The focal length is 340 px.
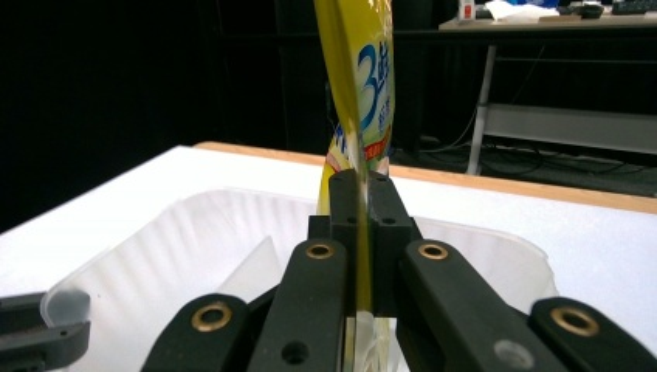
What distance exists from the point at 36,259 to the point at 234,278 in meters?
0.268

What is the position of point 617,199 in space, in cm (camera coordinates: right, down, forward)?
(33.1, 1.6, 38.2)

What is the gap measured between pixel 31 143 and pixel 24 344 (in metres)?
0.981

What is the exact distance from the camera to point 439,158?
1852 mm

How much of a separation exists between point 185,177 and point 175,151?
107mm

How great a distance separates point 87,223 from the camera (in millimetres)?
388

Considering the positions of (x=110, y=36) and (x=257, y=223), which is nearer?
(x=257, y=223)

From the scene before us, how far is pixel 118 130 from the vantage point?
3.588ft

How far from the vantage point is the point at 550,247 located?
0.299 metres

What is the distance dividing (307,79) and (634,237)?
128.3 cm

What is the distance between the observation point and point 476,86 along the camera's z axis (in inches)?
66.40

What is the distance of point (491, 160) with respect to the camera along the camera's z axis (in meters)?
1.833

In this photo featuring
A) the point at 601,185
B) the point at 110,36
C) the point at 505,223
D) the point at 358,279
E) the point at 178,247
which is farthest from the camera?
the point at 601,185

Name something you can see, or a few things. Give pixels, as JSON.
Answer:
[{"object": "pouch", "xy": [364, 99]}]

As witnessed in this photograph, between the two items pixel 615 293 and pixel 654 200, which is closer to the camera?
pixel 615 293

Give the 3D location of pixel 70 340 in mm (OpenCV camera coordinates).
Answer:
(-127, 76, 165)

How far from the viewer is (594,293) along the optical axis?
9.93 inches

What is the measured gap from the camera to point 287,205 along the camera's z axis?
0.236 m
